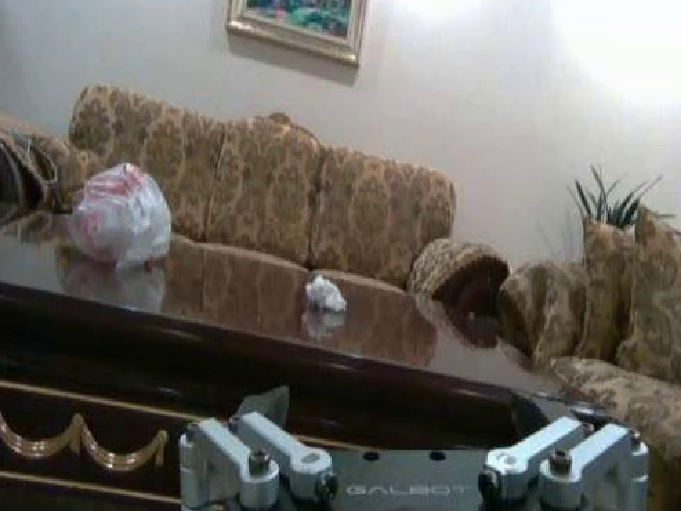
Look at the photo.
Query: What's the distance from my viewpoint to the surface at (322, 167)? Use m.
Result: about 2.557 meters
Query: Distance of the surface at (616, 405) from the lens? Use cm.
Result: about 113.6 centimeters
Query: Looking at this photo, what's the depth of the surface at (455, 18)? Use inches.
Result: about 111.2 inches
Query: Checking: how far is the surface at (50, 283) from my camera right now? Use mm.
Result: about 673 millimeters
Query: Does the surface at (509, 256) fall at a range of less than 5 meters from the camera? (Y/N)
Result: Y
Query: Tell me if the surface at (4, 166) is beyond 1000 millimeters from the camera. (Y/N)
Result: Y
